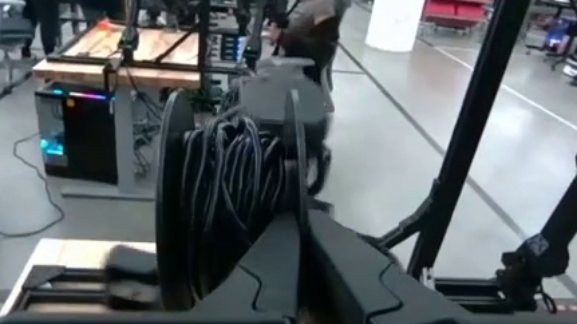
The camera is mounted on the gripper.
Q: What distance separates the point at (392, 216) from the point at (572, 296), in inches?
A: Looks like 38.0 inches.
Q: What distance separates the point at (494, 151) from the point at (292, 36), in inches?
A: Looks like 79.9 inches.
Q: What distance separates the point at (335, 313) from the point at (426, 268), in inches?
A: Looks like 32.7 inches.
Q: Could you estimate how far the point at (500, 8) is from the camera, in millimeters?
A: It's 633 millimeters away.
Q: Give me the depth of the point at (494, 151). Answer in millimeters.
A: 3563 millimeters.
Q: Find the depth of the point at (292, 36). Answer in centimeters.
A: About 253.3 centimeters from the camera.
